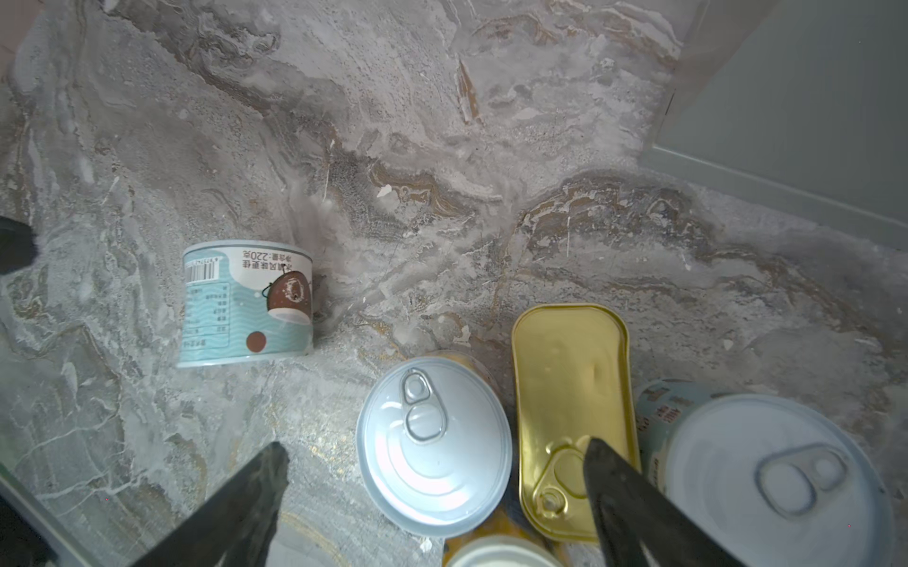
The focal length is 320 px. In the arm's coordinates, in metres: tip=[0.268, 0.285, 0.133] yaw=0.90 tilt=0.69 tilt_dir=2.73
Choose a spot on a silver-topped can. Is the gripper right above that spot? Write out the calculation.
Silver-topped can: at (433, 432)
Going straight down, the gripper lands at: (454, 416)
Offset right in the image ≈ -0.010 m
Offset up in the image ≈ -0.008 m
Image right, in the arm's axes = (cos(yaw), sin(yaw)) = (cos(0.90), sin(0.90)) = (0.622, 0.783)
Image up, in the arm's axes = (-sin(yaw), cos(yaw)) = (-0.783, 0.622)
Move = offset right · image right + offset up · image up = -0.010 · (0.622, 0.783) + (-0.008) · (-0.783, 0.622) = (0.000, -0.013) m
New position = tip + move = (0.268, 0.285) + (0.000, -0.013) = (0.268, 0.272) m
Distance to move = √(0.000² + (-0.013)²) = 0.013 m
Lined up (within 0.02 m)? 0.013 < 0.02, so yes
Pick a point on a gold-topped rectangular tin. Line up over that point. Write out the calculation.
Gold-topped rectangular tin: at (569, 341)
Going straight down, the gripper lands at: (454, 416)
Offset right in the image ≈ 0.056 m
Offset up in the image ≈ 0.032 m
Image right, in the arm's axes = (cos(yaw), sin(yaw)) = (cos(0.90), sin(0.90)) = (0.622, 0.783)
Image up, in the arm's axes = (-sin(yaw), cos(yaw)) = (-0.783, 0.622)
Move = offset right · image right + offset up · image up = 0.056 · (0.622, 0.783) + 0.032 · (-0.783, 0.622) = (0.010, 0.064) m
New position = tip + move = (0.268, 0.285) + (0.010, 0.064) = (0.278, 0.349) m
Distance to move = √(0.010² + 0.064²) = 0.065 m
Lined up before the move (within 0.02 m)? 0.065 ≥ 0.02, so no
